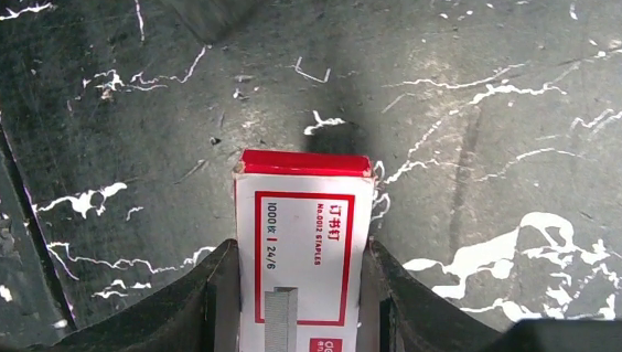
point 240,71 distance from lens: 19.0 centimeters.
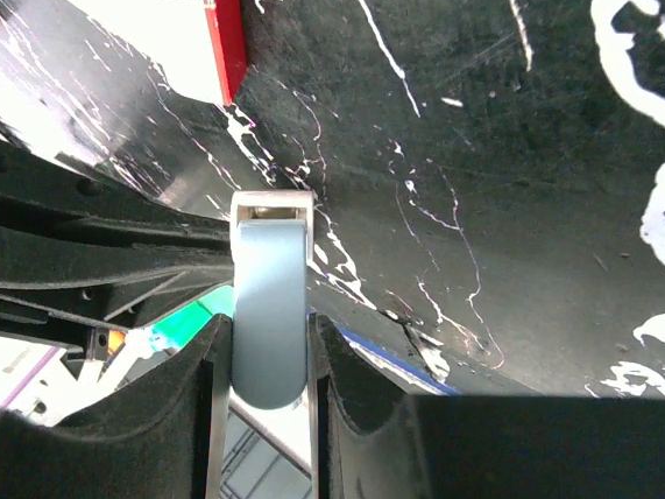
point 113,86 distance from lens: 22.6 centimeters.
